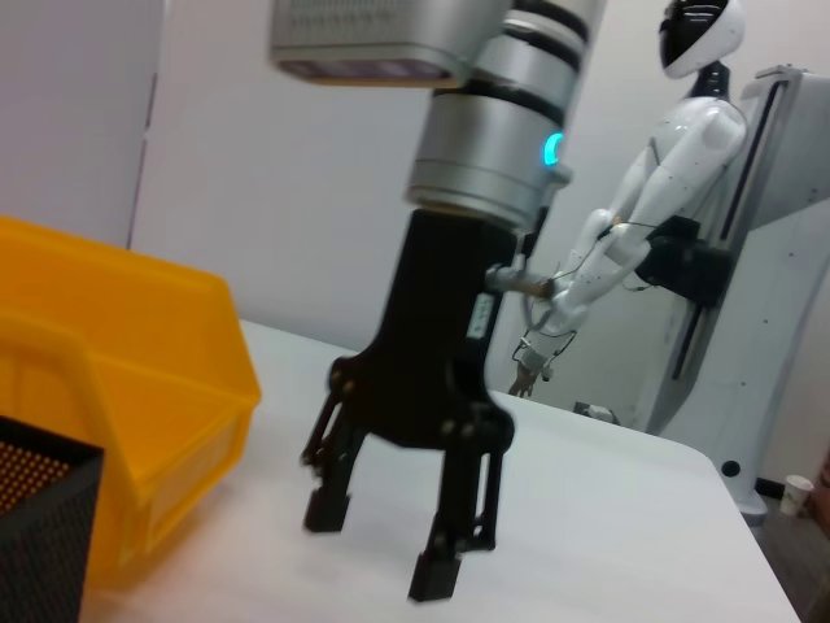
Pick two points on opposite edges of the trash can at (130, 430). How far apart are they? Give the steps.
True size ≈ 17.7 cm
Edge pixels: (130, 252), (130, 584)
Size in pixels = 584 - 252 = 332 px
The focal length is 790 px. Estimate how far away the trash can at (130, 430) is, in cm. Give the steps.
Distance from the camera = focal length · true size / size in pixels = 790 · 17.7 / 332 = 42.1 cm
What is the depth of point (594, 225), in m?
2.135
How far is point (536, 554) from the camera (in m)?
0.470
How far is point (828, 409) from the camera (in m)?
2.697
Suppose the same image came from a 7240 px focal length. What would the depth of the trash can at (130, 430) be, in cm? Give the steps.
Distance from the camera = focal length · true size / size in pixels = 7240 · 17.7 / 332 = 386.0 cm
